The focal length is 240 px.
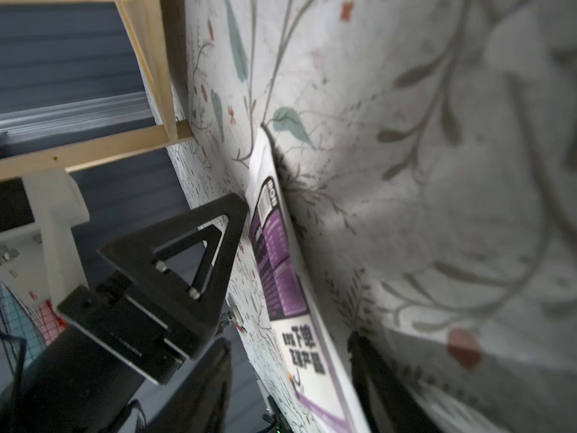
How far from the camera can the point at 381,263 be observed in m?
0.070

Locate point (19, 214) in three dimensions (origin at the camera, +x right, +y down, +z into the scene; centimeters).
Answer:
(-16.7, -0.1, 15.5)

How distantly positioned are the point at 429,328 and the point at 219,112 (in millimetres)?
151

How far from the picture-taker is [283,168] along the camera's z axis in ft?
0.341

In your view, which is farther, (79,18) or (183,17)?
(79,18)

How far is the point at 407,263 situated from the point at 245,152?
0.106 m

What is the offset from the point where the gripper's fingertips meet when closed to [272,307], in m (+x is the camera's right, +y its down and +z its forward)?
(-0.012, -0.001, 0.043)

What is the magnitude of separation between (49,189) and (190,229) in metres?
0.101

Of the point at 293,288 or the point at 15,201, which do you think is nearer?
the point at 293,288

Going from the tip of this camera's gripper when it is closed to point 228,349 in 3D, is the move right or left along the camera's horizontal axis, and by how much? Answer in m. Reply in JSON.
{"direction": "left", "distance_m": 0.027}

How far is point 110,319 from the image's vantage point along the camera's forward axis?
5.14 inches

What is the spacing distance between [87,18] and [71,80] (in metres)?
0.162

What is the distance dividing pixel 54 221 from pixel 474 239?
0.733 ft

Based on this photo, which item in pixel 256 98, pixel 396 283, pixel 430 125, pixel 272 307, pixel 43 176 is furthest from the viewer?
pixel 43 176

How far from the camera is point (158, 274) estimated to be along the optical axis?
135 millimetres

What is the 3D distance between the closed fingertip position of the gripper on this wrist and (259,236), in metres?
0.060

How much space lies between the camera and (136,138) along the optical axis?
9.68 inches

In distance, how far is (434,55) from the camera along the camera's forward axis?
0.134 feet

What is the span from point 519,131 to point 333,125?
42 mm

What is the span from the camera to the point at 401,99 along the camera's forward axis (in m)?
0.049

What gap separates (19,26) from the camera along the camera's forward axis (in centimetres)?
43.3

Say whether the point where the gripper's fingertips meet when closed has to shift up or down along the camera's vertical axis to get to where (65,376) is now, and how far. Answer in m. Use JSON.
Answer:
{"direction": "down", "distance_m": 0.035}

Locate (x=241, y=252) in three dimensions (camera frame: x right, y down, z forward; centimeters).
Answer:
(-4.8, 3.4, 25.0)

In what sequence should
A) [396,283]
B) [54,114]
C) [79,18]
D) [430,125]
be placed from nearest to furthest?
[430,125] → [396,283] → [79,18] → [54,114]

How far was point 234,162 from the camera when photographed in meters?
0.163

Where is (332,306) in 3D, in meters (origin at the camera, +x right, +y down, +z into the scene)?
(0.020, 0.037, 0.108)
